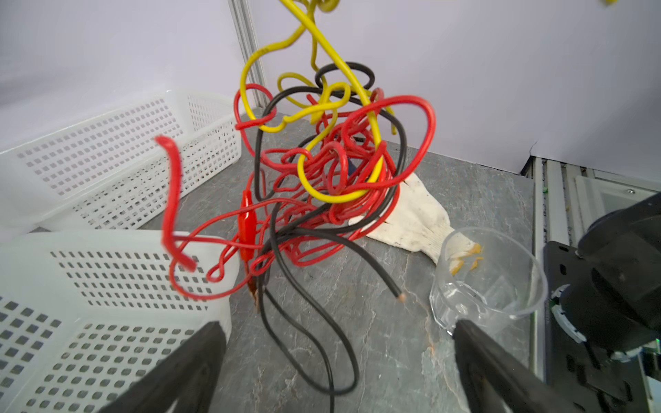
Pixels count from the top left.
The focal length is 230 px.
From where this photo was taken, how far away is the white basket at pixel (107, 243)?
Estimated at 22.8 centimeters.
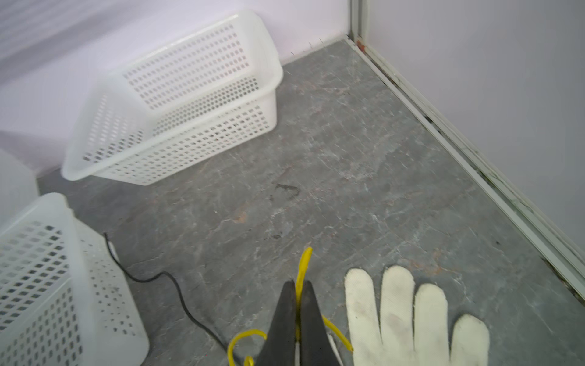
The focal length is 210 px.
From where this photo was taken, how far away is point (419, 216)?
Estimated at 25.7 centimeters.
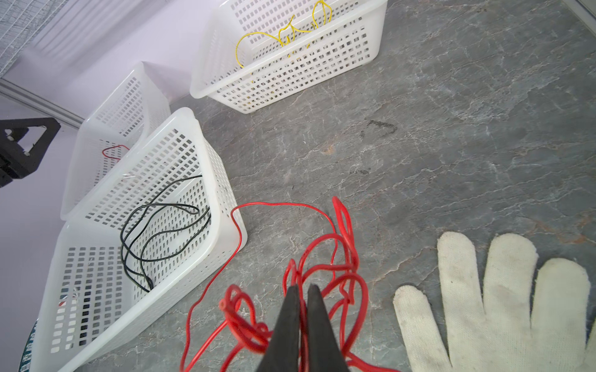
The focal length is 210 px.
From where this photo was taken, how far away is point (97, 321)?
Estimated at 34.3 centimeters.
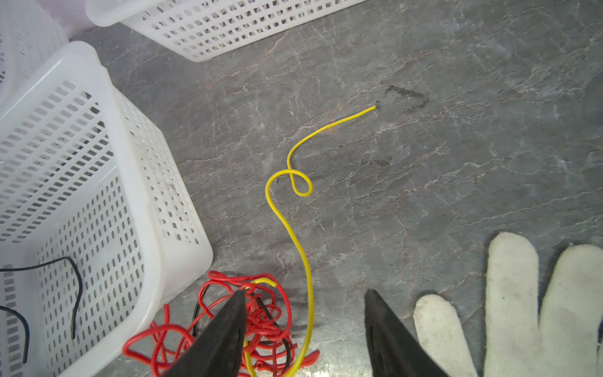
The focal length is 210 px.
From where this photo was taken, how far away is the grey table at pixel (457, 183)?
Estimated at 18.4 centimeters.
